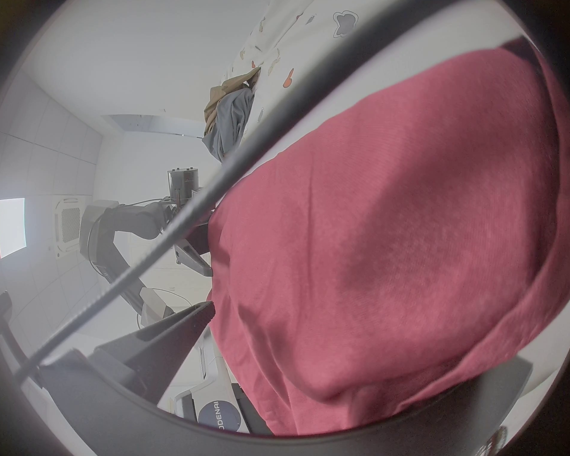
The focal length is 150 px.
In camera coordinates, pixel [206, 352] has a depth of 0.32 m.
Pixel [188, 192] has a depth from the camera of 0.24 m.
Looking through the camera, pixel [156, 215] is about 0.23 m away.
As the crow flies, pixel [180, 186] to pixel [280, 91] is 0.25 m.
